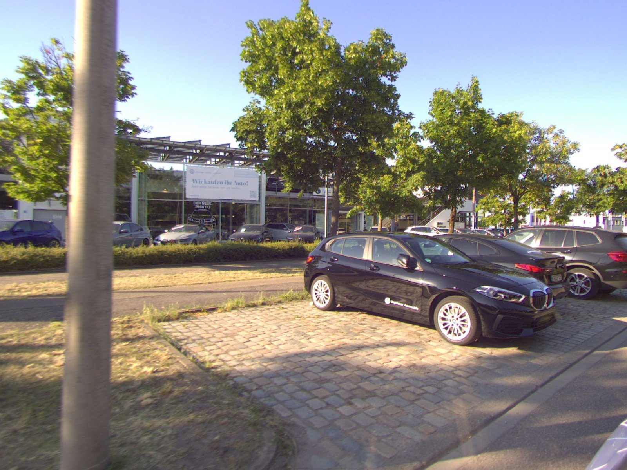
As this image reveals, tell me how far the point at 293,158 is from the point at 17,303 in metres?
9.88

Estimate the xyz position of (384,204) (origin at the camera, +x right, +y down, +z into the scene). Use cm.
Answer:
(394, -164, 2145)

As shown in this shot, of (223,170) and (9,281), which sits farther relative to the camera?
(223,170)

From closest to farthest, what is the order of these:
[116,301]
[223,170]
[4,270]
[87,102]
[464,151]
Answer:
[87,102]
[116,301]
[4,270]
[464,151]
[223,170]

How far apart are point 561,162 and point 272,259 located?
17008 mm

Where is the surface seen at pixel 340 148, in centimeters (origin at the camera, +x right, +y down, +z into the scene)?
(84, -254, 1183)

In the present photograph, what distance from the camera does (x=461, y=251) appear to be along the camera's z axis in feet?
22.0

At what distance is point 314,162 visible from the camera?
43.5 feet

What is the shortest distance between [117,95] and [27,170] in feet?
36.4

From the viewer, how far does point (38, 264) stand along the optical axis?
10865mm

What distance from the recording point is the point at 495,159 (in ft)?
50.9

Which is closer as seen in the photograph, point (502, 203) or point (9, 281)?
point (9, 281)

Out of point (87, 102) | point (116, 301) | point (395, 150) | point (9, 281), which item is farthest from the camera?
point (395, 150)

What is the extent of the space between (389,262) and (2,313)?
20.2 feet

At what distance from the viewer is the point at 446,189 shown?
16520 mm

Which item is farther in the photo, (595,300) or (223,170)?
(223,170)

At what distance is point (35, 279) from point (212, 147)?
87.6 feet

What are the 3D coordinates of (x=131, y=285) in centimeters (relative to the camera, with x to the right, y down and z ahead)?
(-399, 107, 863)

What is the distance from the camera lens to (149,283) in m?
9.02

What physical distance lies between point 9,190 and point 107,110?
1156 centimetres

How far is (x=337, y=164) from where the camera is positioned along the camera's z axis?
43.1ft

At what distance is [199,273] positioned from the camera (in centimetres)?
1124

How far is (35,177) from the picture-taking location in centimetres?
1099
